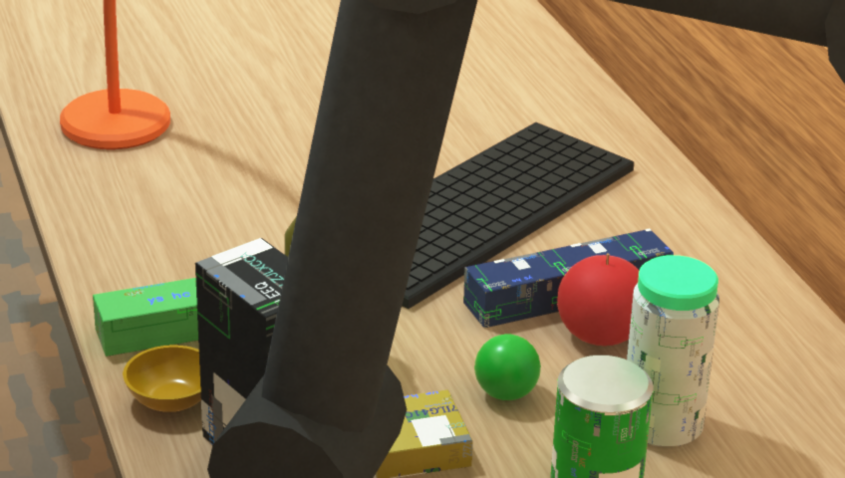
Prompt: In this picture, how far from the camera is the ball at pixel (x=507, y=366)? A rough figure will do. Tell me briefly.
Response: The depth is 160 cm.

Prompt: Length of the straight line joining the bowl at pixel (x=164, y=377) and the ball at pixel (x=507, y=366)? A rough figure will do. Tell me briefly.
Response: About 30 cm apart.

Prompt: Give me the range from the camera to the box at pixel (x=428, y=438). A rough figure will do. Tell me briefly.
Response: It's roughly 154 cm from the lens.

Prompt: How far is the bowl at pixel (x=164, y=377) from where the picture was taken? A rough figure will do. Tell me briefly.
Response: Somewhere near 164 cm.

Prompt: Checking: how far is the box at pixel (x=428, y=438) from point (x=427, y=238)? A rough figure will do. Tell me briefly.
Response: About 33 cm.

